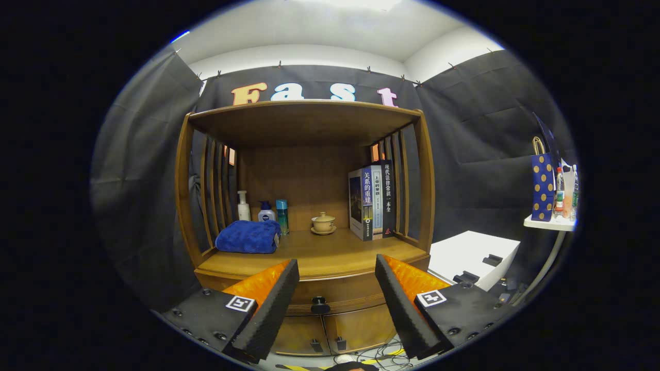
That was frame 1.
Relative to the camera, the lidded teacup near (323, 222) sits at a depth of 62.3 centimeters.
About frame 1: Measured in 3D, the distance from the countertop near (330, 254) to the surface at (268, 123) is 47.3 centimeters.
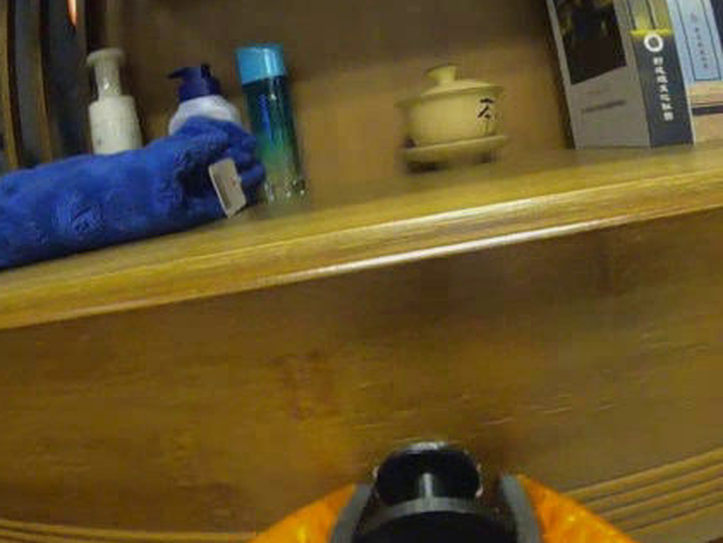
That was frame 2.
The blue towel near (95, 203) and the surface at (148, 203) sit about 3.4 centimeters from each other.
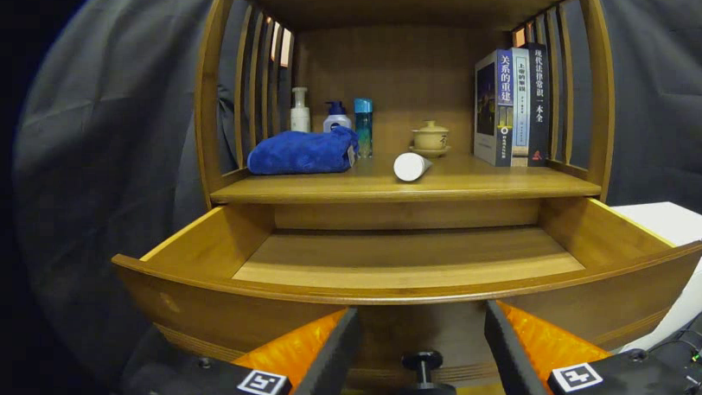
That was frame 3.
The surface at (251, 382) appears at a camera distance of 7.0 centimeters.
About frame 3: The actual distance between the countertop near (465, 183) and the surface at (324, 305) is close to 27.0 centimeters.
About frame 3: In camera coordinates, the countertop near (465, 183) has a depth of 34.7 centimeters.
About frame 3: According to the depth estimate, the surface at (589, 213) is 28.9 centimeters from the camera.
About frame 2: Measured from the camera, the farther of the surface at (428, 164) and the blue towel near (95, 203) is the surface at (428, 164).
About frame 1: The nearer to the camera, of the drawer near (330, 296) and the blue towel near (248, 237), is the drawer.
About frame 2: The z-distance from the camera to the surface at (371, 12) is 52.1 centimeters.
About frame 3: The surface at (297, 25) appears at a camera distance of 56.6 centimeters.
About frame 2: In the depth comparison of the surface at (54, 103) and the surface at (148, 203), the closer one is the surface at (148, 203).
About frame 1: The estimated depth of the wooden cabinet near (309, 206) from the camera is 72.0 centimeters.
